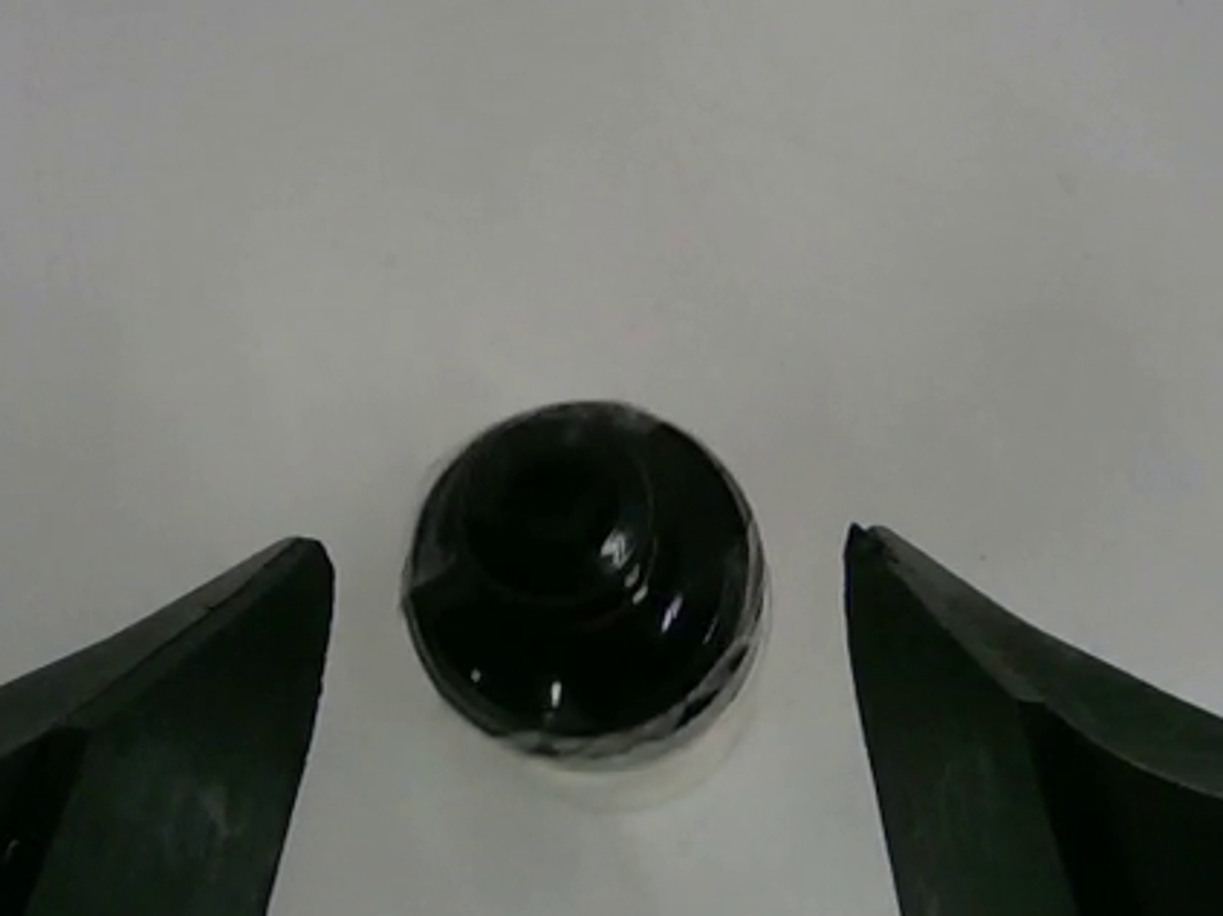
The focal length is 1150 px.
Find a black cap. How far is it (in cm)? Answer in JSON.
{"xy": [585, 559], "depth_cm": 16.2}
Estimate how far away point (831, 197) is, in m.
0.323
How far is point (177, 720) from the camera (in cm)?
10.1
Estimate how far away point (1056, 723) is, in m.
0.084
